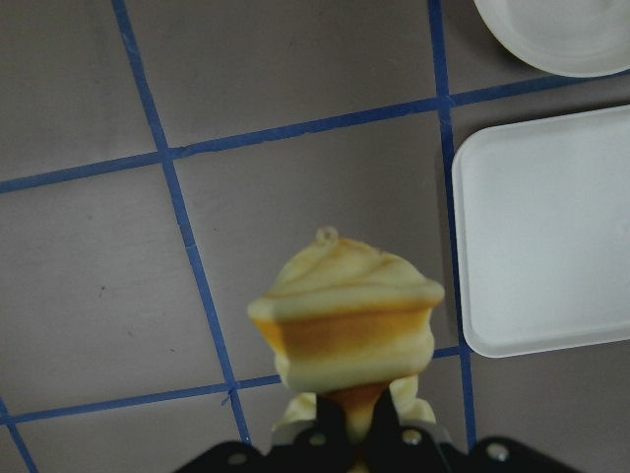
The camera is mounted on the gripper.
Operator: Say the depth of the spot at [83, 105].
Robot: 377 mm, roughly.
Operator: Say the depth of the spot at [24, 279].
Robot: 429 mm, roughly.
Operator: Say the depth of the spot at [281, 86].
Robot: 372 mm, roughly.
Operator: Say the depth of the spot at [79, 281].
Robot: 430 mm, roughly.
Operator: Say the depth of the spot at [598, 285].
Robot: 431 mm, roughly.
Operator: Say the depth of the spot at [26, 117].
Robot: 379 mm, roughly.
